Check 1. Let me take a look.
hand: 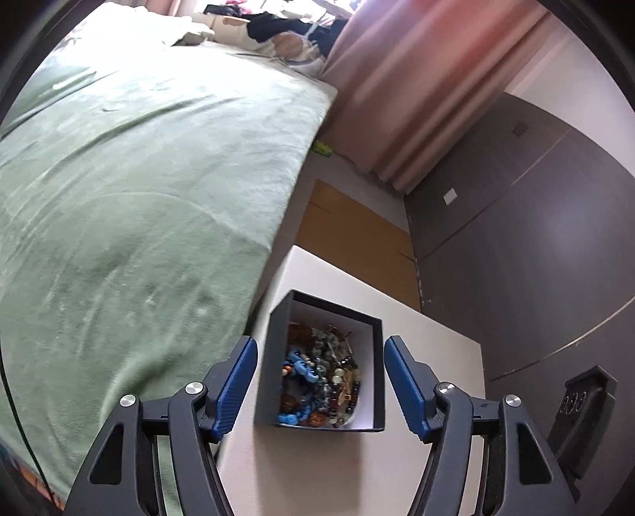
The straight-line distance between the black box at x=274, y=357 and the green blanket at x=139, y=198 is 24.4 cm.
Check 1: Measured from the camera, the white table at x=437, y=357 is 33.9 cm away.
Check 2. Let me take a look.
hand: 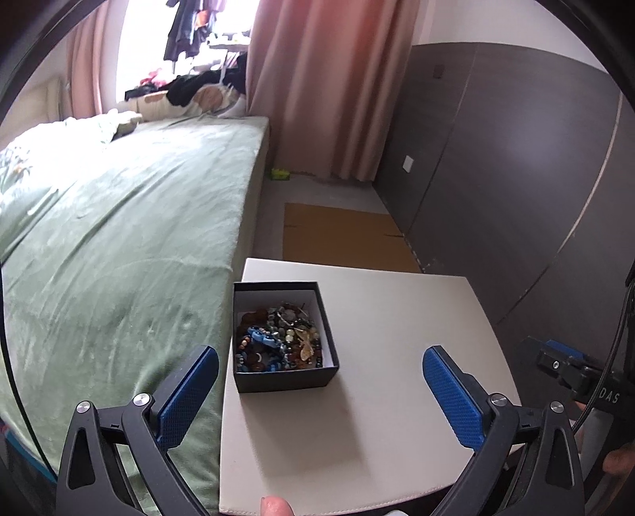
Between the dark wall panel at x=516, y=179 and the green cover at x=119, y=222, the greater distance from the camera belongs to the dark wall panel.
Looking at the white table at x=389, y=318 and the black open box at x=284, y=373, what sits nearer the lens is the black open box.
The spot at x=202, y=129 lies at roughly 91.2 cm from the camera.
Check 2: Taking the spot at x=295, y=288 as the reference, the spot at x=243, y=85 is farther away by 79.3 cm.
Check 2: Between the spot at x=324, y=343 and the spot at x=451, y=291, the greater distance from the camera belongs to the spot at x=451, y=291.
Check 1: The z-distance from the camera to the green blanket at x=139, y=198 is 22.6 cm.
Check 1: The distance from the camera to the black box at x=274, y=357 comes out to 18.3 cm.
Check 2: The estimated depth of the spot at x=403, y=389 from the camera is 26.8 cm.
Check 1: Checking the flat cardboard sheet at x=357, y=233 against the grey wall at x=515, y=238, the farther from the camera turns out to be the flat cardboard sheet.
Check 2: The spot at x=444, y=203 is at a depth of 93.6 cm.
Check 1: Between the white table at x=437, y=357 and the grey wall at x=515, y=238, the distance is 72.3 cm.
